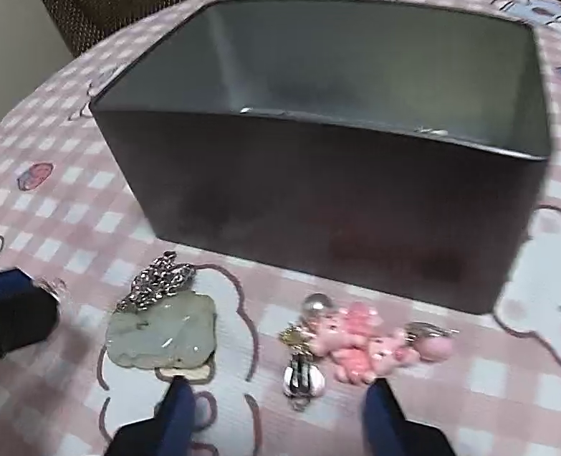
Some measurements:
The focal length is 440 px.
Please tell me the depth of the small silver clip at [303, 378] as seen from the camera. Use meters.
Approximately 0.13 m.
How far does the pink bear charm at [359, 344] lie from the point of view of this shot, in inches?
Close to 5 in.
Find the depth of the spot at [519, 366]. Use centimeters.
The depth is 12 cm.
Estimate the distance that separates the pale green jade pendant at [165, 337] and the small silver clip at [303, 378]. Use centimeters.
I'd say 5 cm.
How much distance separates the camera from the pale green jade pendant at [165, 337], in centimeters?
Estimated at 15 cm.
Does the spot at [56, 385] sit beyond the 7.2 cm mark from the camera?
yep
